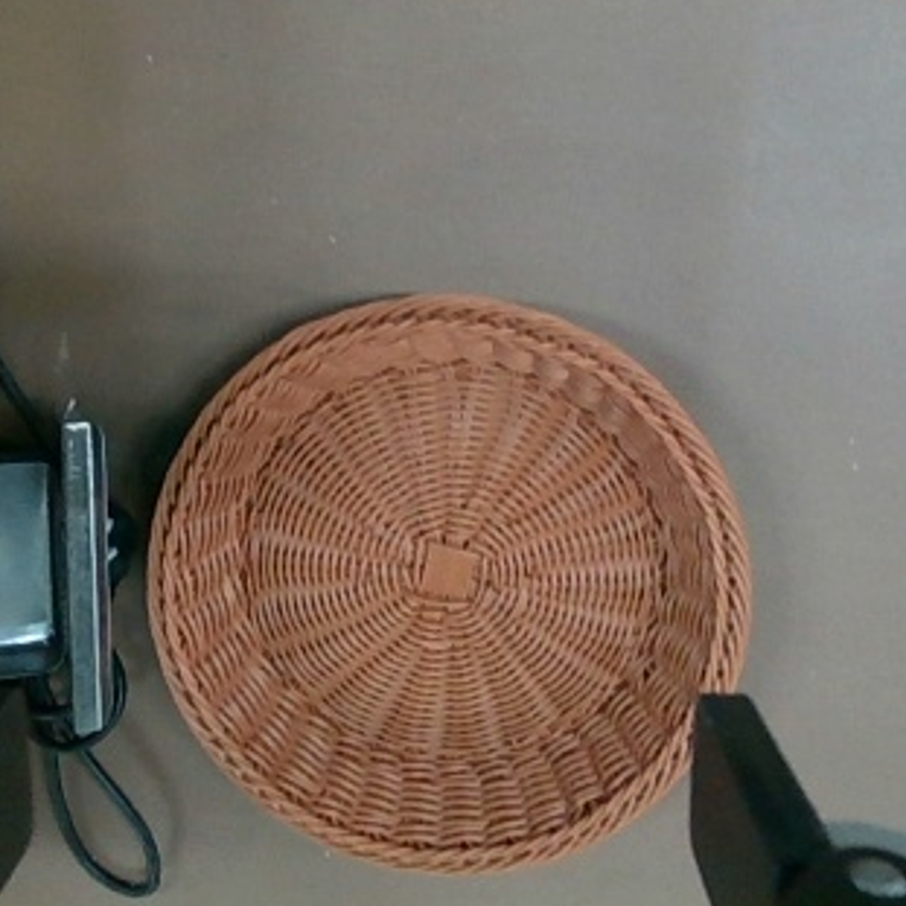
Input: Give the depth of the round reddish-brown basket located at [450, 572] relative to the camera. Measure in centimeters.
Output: 57.7 centimeters
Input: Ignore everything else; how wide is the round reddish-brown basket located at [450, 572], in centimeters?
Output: 28.8 centimeters
